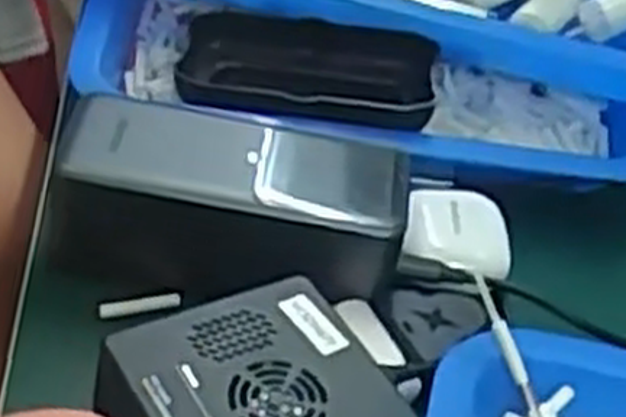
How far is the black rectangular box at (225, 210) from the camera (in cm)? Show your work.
Edges: (48, 178), (399, 247)
Actual size ≈ 13.4 cm
Size in the image = √((399 - 48)² + (247 - 178)²) = 358 px
Focal length ≈ 1160 px
Distance from the camera = focal length × actual size / size in the image = 1160 × 13.4 / 358 = 43.4 cm
